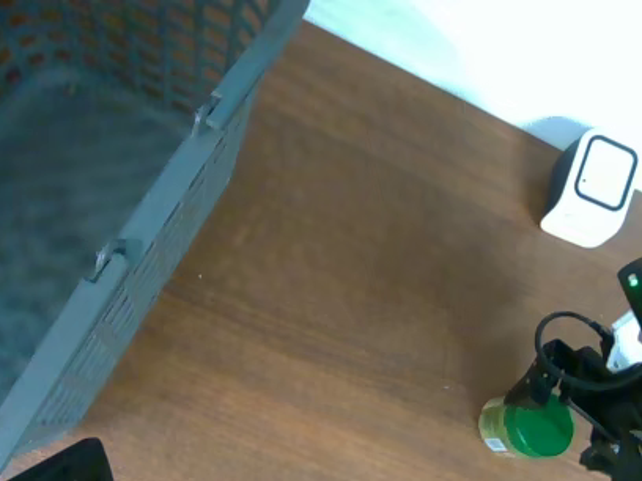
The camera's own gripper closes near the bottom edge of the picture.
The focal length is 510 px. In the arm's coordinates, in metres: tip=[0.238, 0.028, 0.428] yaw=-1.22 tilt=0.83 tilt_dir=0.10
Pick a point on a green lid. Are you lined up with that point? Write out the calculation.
Green lid: pixel (542, 426)
Spot straight below the gripper: (244, 461)
Error right in the image ≈ 0.261 m
Error up in the image ≈ 0.033 m
Image right, in the arm's axes = (cos(yaw), sin(yaw)) = (cos(-1.22), sin(-1.22)) = (0.344, -0.939)
Image up, in the arm's axes = (-sin(yaw), cos(yaw)) = (0.939, 0.344)
Move = error right · image right + error up · image up = 0.261 · (0.344, -0.939) + 0.033 · (0.939, 0.344) = (0.121, -0.234) m
New position = tip + move = (0.238, 0.028) + (0.121, -0.234) = (0.359, -0.206) m
Distance to move = √(0.121² + (-0.234)²) = 0.263 m
Lined up (within 0.02 m)? 0.263 ≥ 0.02, so no
